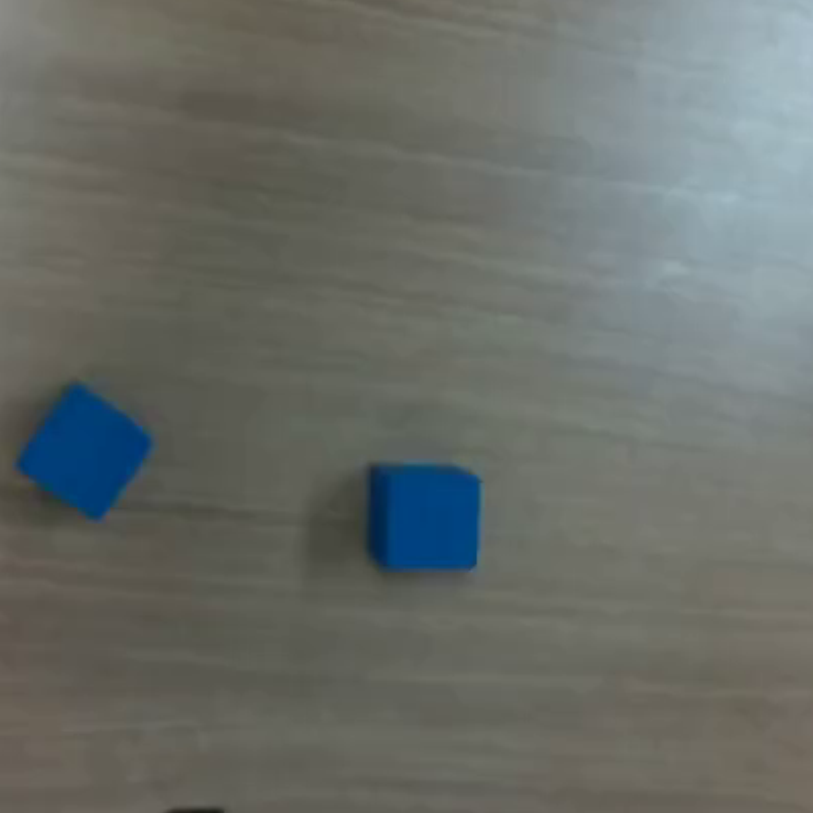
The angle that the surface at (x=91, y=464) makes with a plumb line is 89°.
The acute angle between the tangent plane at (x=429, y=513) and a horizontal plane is 4°.
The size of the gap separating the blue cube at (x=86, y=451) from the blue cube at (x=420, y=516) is 63 mm.
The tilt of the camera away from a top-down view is 16°.
